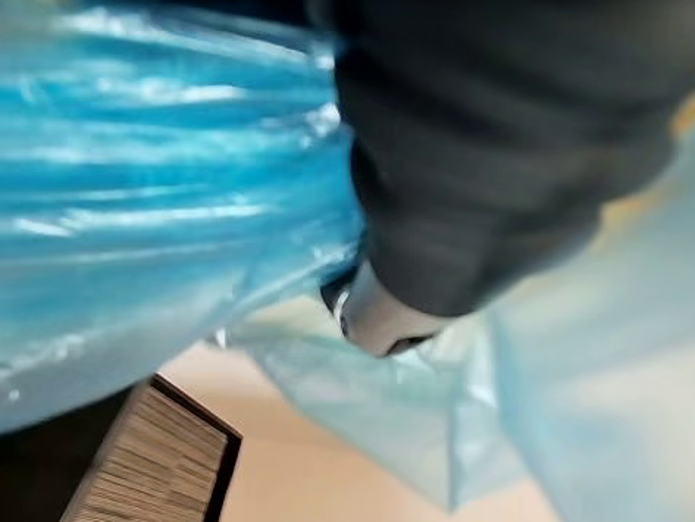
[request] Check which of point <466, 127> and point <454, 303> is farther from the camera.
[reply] Point <454, 303> is deeper.
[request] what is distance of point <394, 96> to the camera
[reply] The depth is 9.7 centimetres.
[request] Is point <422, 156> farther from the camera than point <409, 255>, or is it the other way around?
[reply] Point <409, 255> sits farther back.
